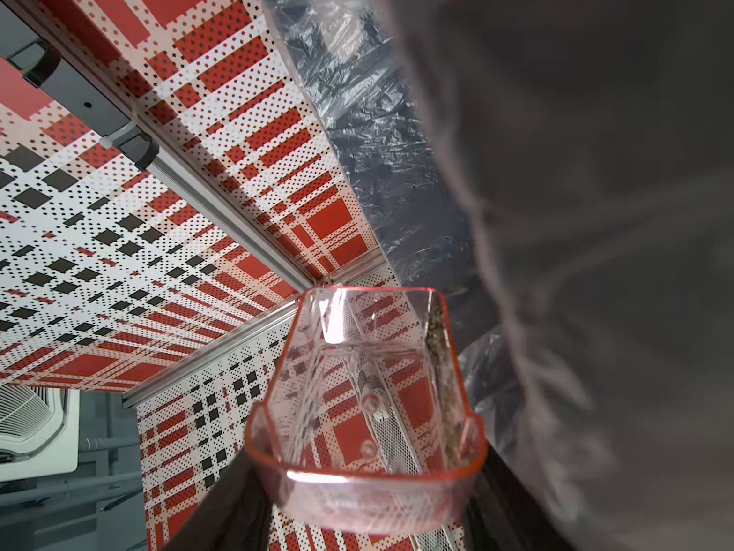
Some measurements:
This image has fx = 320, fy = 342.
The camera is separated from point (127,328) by 54.9 cm.
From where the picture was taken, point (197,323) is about 63.6 cm away.
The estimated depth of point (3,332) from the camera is 43.6 cm.
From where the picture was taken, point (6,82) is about 24.5 cm away.
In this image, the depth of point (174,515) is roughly 64.7 cm.
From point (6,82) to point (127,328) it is 40.5 cm.
